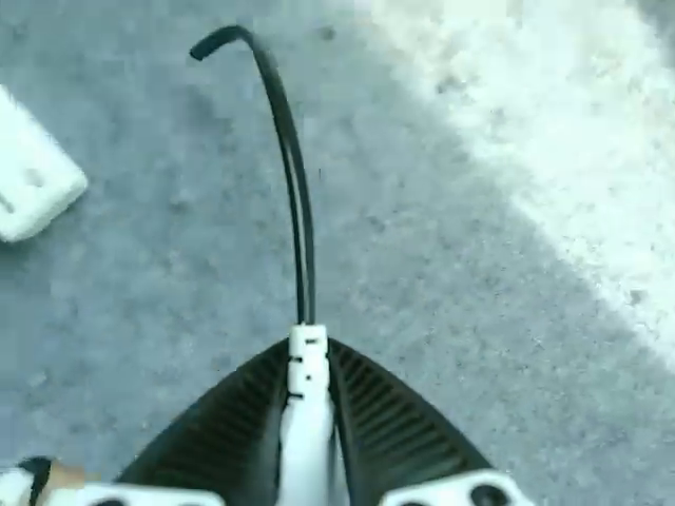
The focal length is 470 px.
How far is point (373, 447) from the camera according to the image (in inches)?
3.46

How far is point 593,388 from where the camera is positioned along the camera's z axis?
0.26 meters

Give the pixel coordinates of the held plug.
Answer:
(308, 443)

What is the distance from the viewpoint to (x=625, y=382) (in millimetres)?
266

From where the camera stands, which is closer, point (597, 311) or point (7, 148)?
point (7, 148)

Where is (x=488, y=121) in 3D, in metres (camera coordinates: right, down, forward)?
(0.062, -0.059, 0.213)

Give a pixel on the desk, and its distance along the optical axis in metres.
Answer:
(506, 315), 0.234 metres

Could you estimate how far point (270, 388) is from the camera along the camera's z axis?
104 millimetres

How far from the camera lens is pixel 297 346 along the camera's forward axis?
11.6cm

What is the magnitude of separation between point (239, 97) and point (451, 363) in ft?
0.50

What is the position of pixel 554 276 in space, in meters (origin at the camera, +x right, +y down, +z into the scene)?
(0.103, 0.011, 0.238)

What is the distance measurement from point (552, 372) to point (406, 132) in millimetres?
147

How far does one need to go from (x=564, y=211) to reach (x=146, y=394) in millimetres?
209

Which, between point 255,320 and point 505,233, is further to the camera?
point 505,233

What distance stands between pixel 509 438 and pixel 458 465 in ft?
0.62

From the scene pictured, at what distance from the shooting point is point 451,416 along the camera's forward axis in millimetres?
238

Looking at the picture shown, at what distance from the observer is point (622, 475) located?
28.0cm

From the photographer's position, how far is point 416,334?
22.3cm

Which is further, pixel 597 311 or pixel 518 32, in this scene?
pixel 597 311
